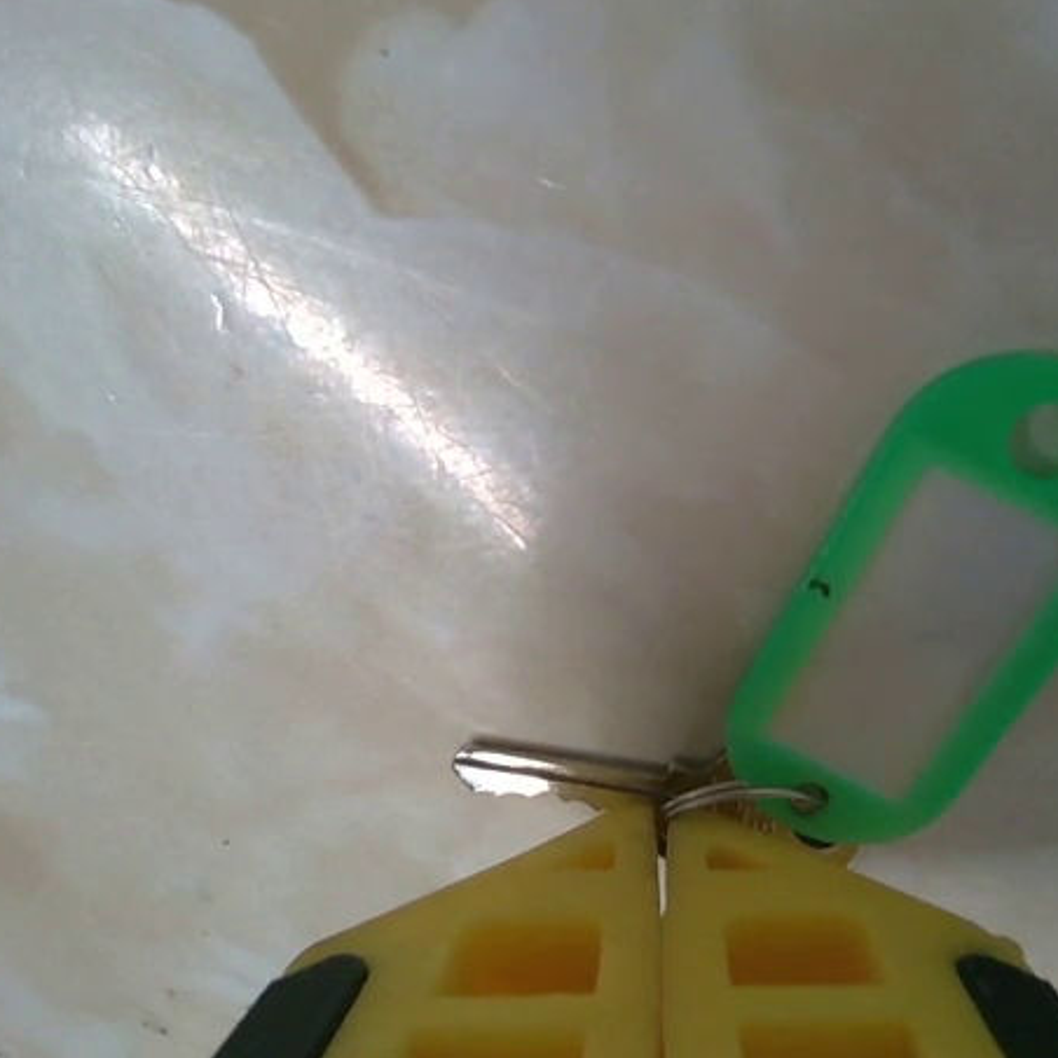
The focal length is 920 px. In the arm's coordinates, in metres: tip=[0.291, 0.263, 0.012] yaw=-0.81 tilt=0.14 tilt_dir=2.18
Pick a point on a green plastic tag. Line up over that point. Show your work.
Green plastic tag: pixel (953, 605)
Where the gripper would land: (672, 826)
Gap right in the picture ≈ 0.024 m
Gap up in the picture ≈ 0.030 m
Picture right, in the arm's axes = (cos(yaw), sin(yaw)) = (cos(-0.81), sin(-0.81)) = (0.689, -0.724)
Picture up, in the arm's axes = (-sin(yaw), cos(yaw)) = (0.724, 0.689)
Move = gap right × picture right + gap up × picture up = 0.024 × (0.689, -0.724) + 0.030 × (0.724, 0.689) = (0.038, 0.003) m
New position = tip + move = (0.291, 0.263) + (0.038, 0.003) = (0.329, 0.266) m
Distance to move = √(0.038² + 0.003²) = 0.038 m
Already lined up (within 0.02 m)? 0.038 ≥ 0.02, so no
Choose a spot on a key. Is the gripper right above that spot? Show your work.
Key: pixel (548, 766)
Where the gripper would land: (672, 826)
Gap right in the picture ≈ -0.013 m
Gap up in the picture ≈ 0.007 m
Picture right, in the arm's axes = (cos(yaw), sin(yaw)) = (cos(-0.81), sin(-0.81)) = (0.689, -0.724)
Picture up, in the arm's axes = (-sin(yaw), cos(yaw)) = (0.724, 0.689)
Move = gap right × picture right + gap up × picture up = -0.013 × (0.689, -0.724) + 0.007 × (0.724, 0.689) = (-0.004, 0.014) m
New position = tip + move = (0.291, 0.263) + (-0.004, 0.014) = (0.287, 0.277) m
Distance to move = √((-0.004)² + 0.014²) = 0.015 m
Lined up (within 0.02 m)? 0.015 < 0.02, so yes
